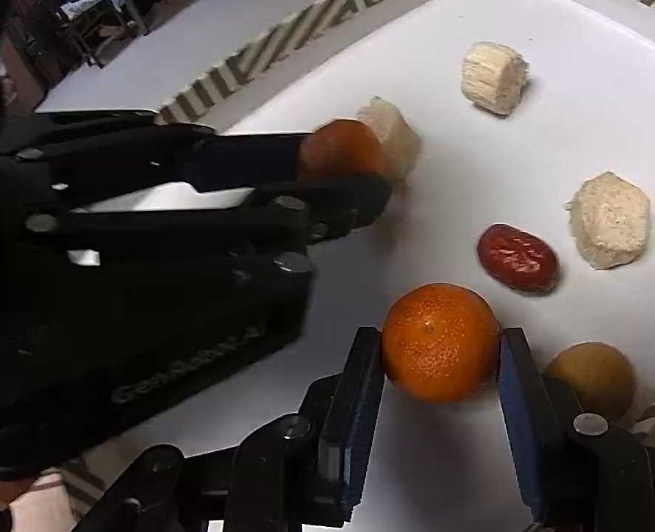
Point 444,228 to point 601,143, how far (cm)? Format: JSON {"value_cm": 7.4}
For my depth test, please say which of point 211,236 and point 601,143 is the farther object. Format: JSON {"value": "point 601,143"}
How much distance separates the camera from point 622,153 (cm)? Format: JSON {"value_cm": 14.4}
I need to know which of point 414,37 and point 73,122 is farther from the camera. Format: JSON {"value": "point 414,37"}
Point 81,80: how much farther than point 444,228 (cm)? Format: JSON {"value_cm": 291.0}
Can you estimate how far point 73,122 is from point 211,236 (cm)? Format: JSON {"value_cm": 8.5}
